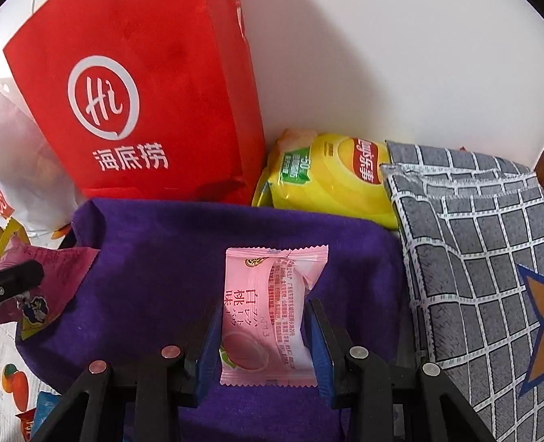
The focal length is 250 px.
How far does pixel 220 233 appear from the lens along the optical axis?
0.229 m

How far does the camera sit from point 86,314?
0.611 ft

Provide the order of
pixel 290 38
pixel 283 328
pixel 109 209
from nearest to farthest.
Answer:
1. pixel 283 328
2. pixel 290 38
3. pixel 109 209

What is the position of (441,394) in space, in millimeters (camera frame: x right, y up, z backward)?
(51, -49, -47)

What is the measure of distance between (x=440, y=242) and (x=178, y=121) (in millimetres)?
212

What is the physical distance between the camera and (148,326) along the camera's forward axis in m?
0.181

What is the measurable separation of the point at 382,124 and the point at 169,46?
0.786 ft

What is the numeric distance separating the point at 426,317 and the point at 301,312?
0.093m

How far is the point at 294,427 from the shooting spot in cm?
12.5

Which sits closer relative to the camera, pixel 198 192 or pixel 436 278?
pixel 436 278

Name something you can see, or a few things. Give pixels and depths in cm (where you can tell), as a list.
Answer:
- small pink peach snack packet (266, 314): 9.8 cm
- purple cloth (163, 274): 21.4 cm
- magenta packet (42, 286)
- yellow chip bag (332, 177): 22.6 cm
- grey checked cloth bag (494, 258)

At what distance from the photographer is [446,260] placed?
0.478 feet

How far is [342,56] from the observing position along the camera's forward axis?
0.683 feet

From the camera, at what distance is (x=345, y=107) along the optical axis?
25.4 centimetres

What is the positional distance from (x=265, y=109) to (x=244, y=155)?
4.08 inches

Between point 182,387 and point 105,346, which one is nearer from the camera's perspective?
point 182,387

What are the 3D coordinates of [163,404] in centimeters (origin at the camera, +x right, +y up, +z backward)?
(-2.8, -4.7, -4.7)

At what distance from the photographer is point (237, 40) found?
0.154 m
